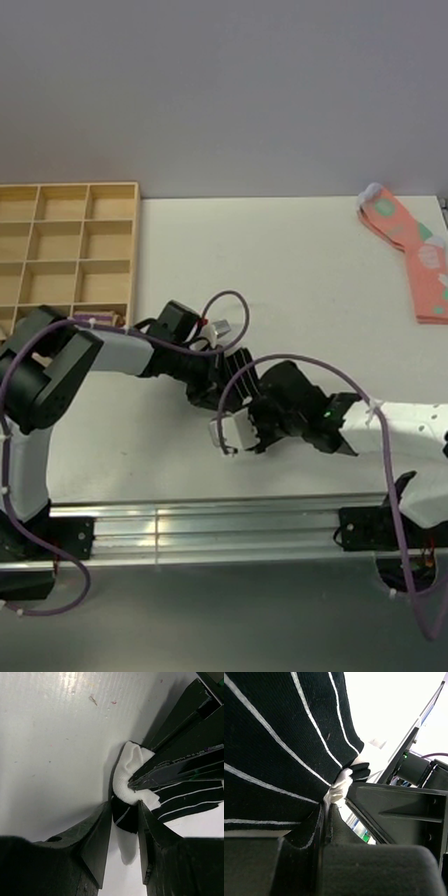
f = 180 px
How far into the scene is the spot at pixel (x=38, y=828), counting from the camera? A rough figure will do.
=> Somewhere near 5 inches.
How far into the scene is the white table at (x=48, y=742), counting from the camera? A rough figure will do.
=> Somewhere near 5 inches.
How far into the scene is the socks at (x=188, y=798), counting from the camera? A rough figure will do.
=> Somewhere near 7 inches.
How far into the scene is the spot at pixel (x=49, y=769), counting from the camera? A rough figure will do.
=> Somewhere near 5 inches.
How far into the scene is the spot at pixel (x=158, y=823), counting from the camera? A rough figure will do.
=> Somewhere near 4 inches.
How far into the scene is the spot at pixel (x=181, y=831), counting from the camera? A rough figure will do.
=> Somewhere near 8 inches.
